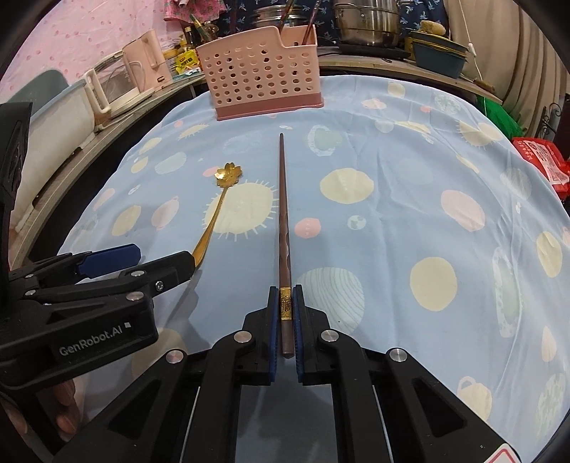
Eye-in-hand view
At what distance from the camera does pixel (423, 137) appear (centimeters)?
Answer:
roughly 20.1cm
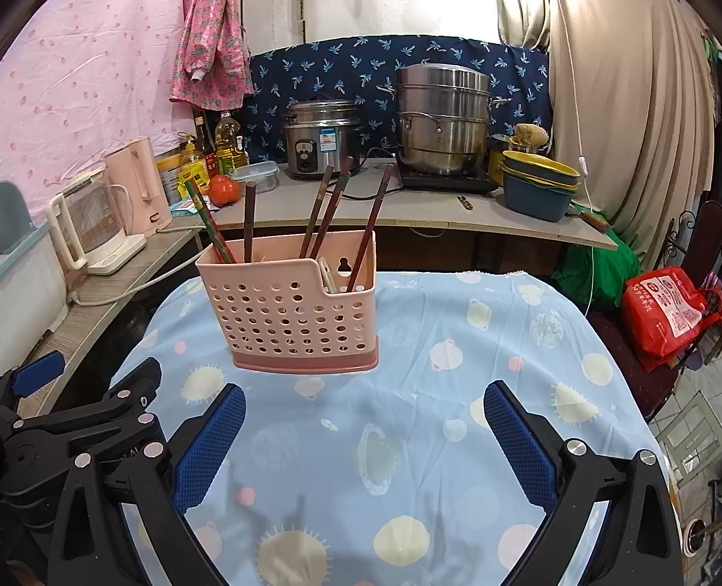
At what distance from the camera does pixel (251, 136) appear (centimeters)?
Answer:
roughly 110.0cm
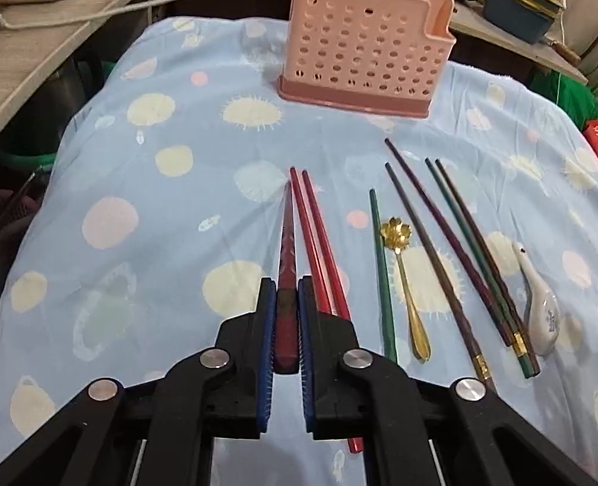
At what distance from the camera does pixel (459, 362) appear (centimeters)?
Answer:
roughly 24.1cm
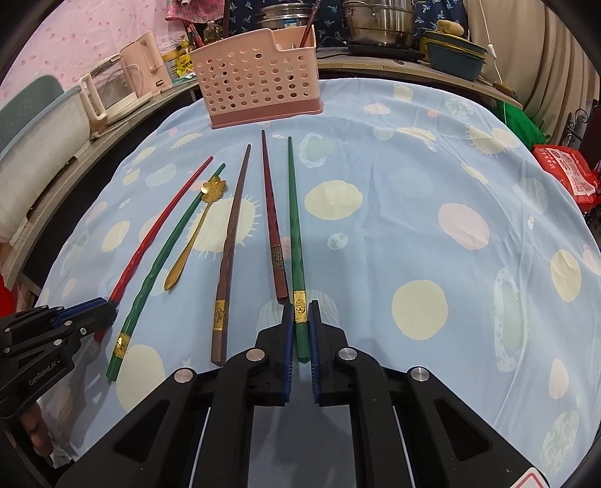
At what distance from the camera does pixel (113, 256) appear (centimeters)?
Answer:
roughly 18.3cm
